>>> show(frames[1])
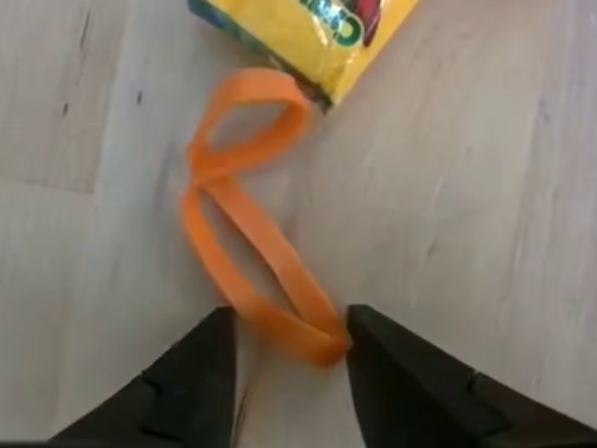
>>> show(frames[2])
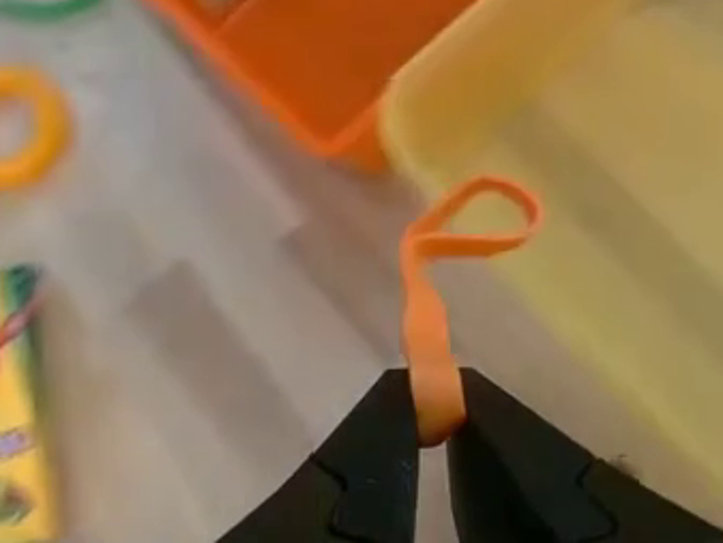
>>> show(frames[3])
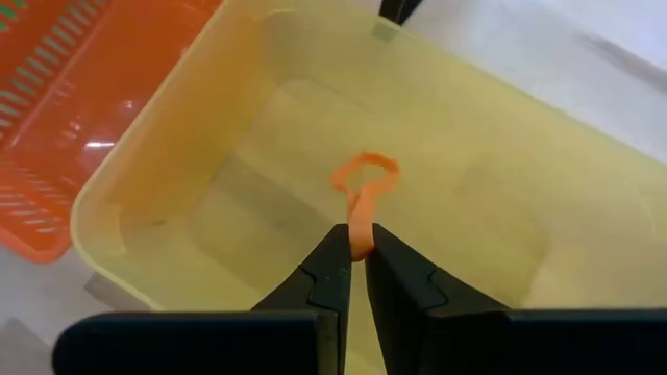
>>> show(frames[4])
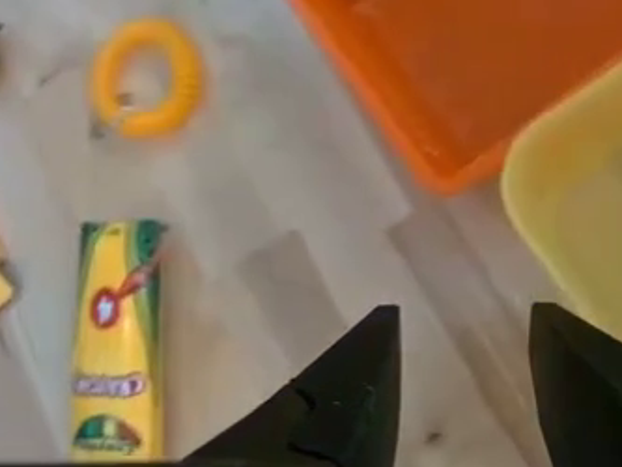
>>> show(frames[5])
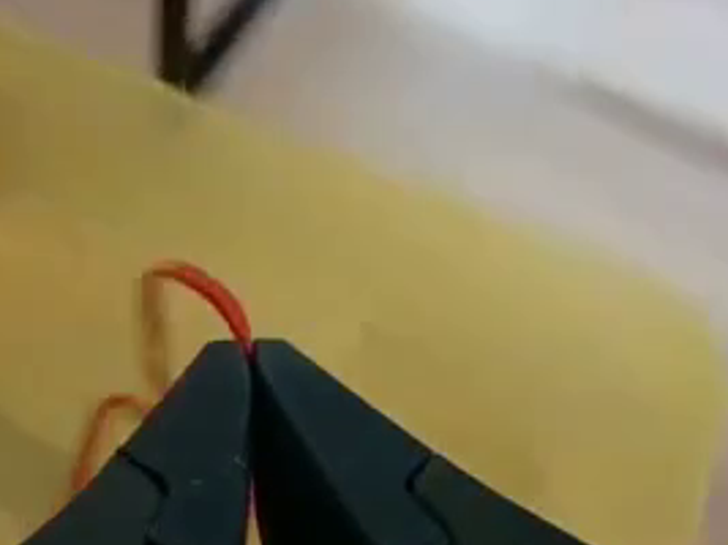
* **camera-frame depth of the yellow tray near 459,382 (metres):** 0.239
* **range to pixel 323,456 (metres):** 0.077
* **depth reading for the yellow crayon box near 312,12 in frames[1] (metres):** 0.094
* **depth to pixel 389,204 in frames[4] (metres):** 0.228
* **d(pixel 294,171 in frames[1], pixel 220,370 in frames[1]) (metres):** 0.048
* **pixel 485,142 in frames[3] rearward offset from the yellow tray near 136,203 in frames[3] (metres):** 0.043
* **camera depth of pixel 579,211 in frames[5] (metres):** 0.266
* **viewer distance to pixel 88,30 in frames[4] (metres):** 0.293
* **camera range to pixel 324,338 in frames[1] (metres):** 0.108
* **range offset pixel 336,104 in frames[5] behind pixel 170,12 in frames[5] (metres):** 0.054
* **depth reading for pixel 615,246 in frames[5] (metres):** 0.263
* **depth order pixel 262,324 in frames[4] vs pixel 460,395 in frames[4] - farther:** pixel 262,324 in frames[4]
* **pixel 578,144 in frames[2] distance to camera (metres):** 0.234
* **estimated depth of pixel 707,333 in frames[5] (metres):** 0.255
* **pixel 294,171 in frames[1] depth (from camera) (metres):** 0.111
